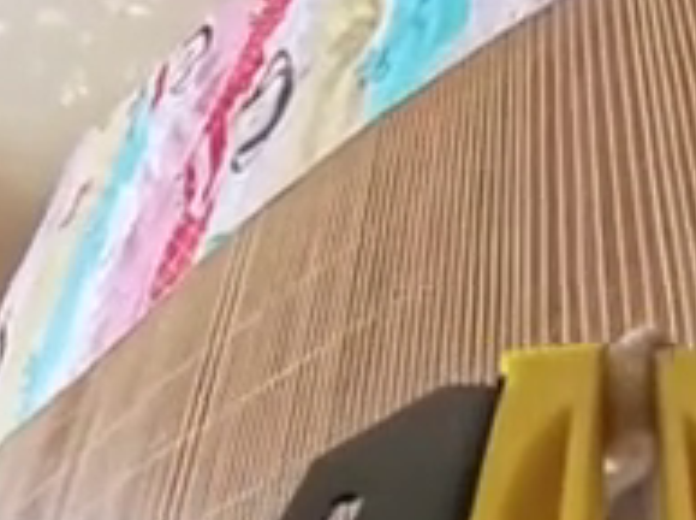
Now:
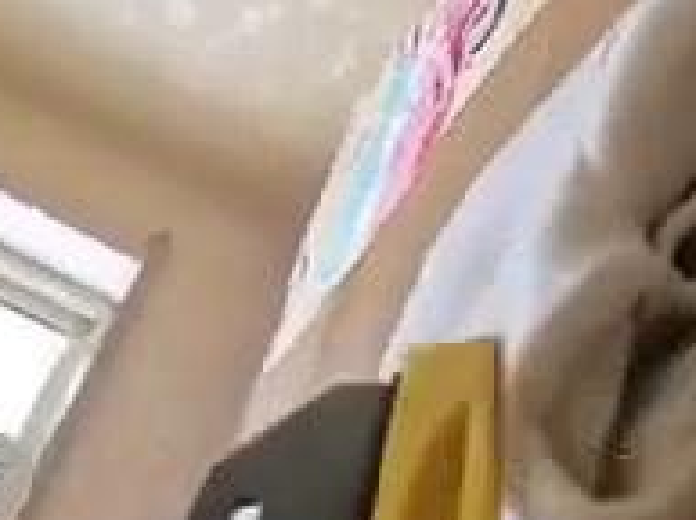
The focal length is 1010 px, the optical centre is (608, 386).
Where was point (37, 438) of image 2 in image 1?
out of view
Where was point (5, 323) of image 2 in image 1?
out of view
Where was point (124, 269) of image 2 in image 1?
out of view
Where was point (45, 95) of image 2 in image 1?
out of view
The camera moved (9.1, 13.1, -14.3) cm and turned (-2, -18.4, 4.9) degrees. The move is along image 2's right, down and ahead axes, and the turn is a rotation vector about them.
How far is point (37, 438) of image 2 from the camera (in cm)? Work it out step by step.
In image 1: out of view, so can't triangulate
Depth ≈ 165.2 cm
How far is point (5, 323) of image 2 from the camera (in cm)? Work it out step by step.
In image 1: out of view, so can't triangulate
Depth ≈ 183.3 cm
